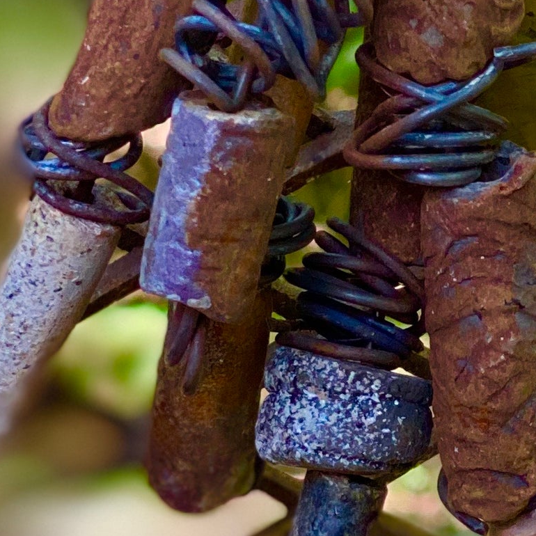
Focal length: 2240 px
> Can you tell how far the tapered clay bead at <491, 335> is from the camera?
around 0.199 m
